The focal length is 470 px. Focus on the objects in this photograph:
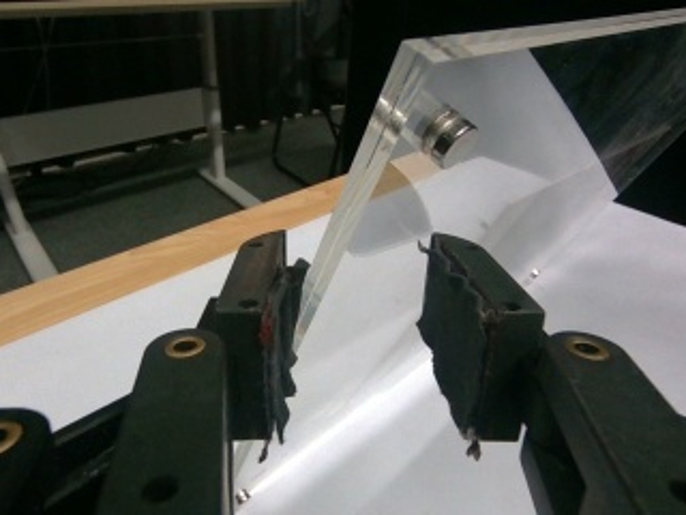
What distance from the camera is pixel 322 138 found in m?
2.51

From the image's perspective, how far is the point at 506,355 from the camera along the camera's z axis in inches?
3.03

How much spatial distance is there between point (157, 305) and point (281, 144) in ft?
7.01

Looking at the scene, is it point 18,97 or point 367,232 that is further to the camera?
point 18,97

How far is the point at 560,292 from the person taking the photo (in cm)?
41.0

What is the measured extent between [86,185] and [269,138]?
3.184 feet

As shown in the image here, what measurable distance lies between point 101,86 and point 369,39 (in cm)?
110.3

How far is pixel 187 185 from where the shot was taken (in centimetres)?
192.7

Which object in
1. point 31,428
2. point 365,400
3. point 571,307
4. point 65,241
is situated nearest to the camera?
point 31,428

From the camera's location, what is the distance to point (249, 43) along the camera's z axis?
2268 millimetres

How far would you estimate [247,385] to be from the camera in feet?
0.25

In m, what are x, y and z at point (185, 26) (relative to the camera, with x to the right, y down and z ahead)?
(-0.664, -0.971, 1.905)

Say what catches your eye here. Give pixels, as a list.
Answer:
- round metal stud (449, 131)

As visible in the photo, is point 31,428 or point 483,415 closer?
point 31,428

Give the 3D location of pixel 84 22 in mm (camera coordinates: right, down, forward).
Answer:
(-952, -866, 1638)

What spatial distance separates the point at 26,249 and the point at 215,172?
76.3 cm

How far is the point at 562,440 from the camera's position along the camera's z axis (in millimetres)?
69

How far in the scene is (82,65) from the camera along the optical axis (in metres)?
1.69
